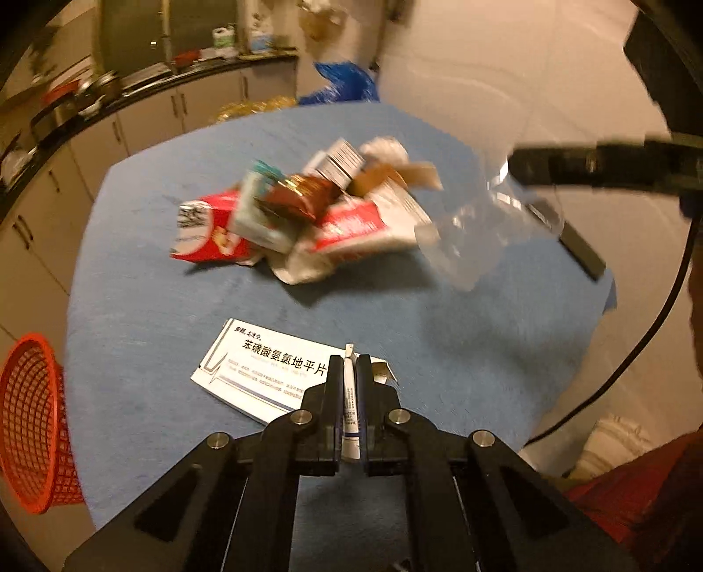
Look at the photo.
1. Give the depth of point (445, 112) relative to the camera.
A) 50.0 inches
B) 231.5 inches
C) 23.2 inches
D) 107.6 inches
C
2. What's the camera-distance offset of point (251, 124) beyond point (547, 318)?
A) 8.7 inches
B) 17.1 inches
A
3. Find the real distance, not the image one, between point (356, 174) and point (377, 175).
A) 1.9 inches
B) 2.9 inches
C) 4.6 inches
A
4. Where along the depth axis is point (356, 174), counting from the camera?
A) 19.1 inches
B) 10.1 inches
B
